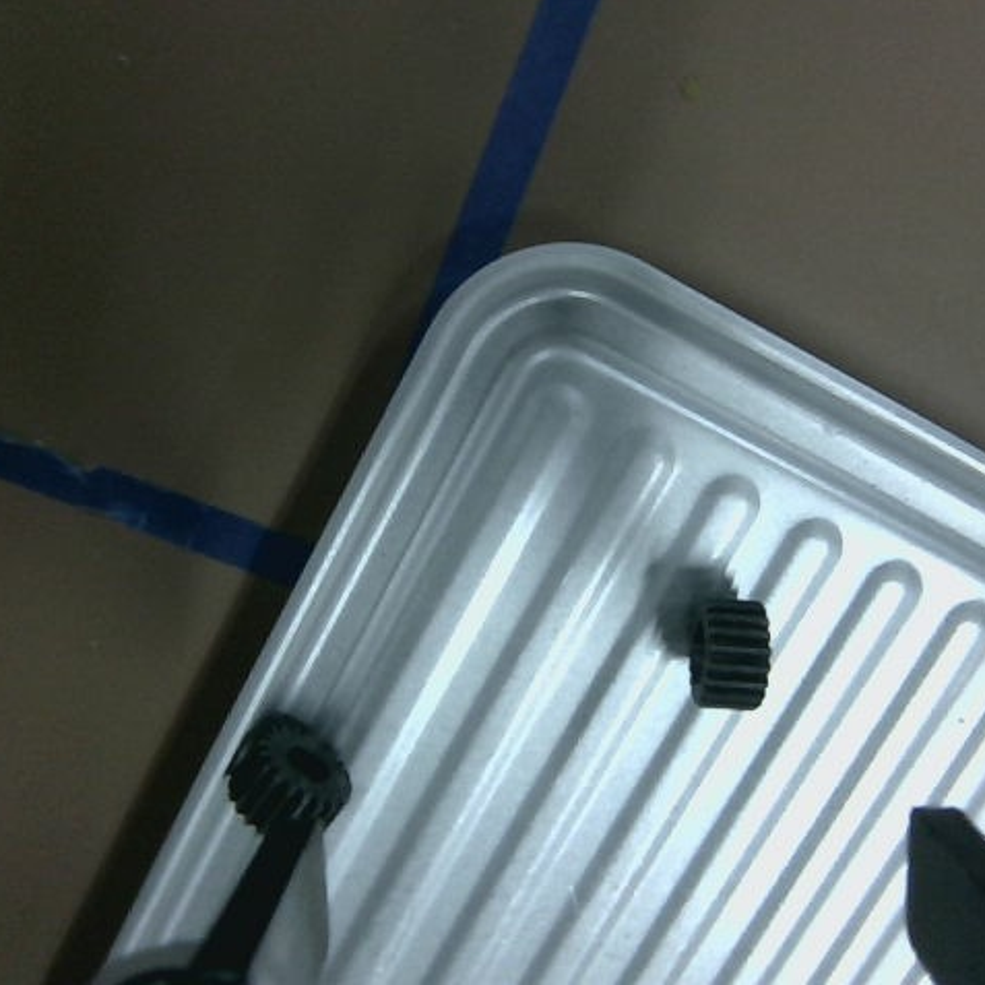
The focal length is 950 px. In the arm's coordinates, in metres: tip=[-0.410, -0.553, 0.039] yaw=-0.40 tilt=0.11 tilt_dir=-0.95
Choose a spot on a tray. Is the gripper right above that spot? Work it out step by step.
Tray: at (601, 449)
Where the gripper would land: (580, 741)
Offset right in the image ≈ 0.004 m
Offset up in the image ≈ 0.062 m
Image right, in the arm's axes = (cos(yaw), sin(yaw)) = (cos(-0.40), sin(-0.40)) = (0.921, -0.389)
Image up, in the arm's axes = (-sin(yaw), cos(yaw)) = (0.389, 0.921)
Move = offset right × image right + offset up × image up = 0.004 × (0.921, -0.389) + 0.062 × (0.389, 0.921) = (0.028, 0.056) m
Goal = tip + move = (-0.410, -0.553) + (0.028, 0.056) = (-0.382, -0.497) m
Length of the move = √(0.028² + 0.056²) = 0.063 m
Lined up (within 0.02 m)? 0.063 ≥ 0.02, so no
